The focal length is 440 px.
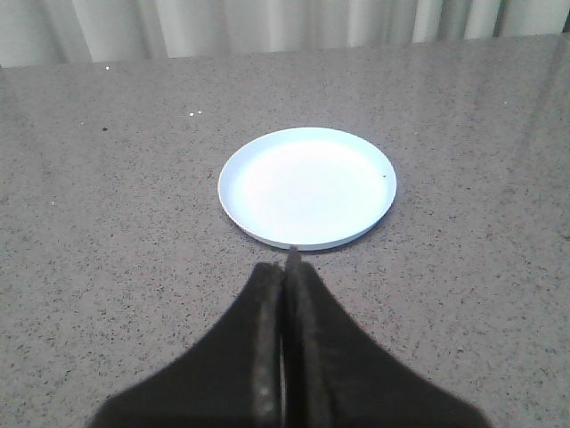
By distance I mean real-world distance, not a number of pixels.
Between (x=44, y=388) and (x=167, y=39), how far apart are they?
55.3 centimetres

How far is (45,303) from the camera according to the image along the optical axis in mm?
378

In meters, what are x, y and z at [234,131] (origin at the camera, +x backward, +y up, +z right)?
(-0.555, 0.080, -0.065)

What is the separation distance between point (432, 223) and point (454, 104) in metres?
0.220

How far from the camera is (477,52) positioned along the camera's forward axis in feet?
2.206

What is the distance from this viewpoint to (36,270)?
406 mm

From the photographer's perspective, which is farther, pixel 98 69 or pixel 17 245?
pixel 98 69

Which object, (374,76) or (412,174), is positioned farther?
(374,76)

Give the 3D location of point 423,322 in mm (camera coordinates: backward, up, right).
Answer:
(-343, -100, 108)

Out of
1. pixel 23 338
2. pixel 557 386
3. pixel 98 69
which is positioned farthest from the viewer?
pixel 98 69

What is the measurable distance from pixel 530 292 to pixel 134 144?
45.5 centimetres

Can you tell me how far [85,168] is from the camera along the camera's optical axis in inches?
20.29

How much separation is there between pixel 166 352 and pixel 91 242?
153 millimetres

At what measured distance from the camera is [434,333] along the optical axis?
33.5 centimetres

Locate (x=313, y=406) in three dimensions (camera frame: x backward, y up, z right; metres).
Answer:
(-0.069, -0.033, 0.004)

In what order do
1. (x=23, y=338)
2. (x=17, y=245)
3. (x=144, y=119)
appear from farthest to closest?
(x=144, y=119) → (x=17, y=245) → (x=23, y=338)

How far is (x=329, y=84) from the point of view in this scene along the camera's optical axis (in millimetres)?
630

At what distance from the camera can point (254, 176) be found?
1.596 ft

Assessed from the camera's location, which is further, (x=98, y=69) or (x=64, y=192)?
(x=98, y=69)

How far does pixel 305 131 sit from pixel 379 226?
16.1cm

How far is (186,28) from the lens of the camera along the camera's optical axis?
0.696 metres

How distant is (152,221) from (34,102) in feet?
1.137

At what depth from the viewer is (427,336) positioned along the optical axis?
334 mm
